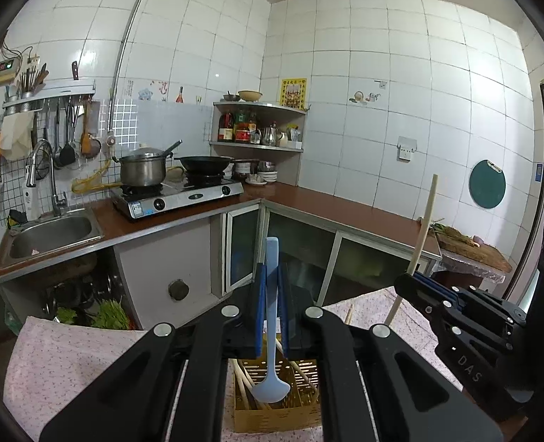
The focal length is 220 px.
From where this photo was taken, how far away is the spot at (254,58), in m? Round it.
1.61 m

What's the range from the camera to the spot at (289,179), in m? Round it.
1.86 m

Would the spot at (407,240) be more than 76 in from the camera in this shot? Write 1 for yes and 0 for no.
0

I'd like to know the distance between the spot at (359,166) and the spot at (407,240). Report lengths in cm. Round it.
75 cm

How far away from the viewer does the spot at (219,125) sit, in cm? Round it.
158 cm

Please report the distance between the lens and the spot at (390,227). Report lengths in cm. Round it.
113 cm

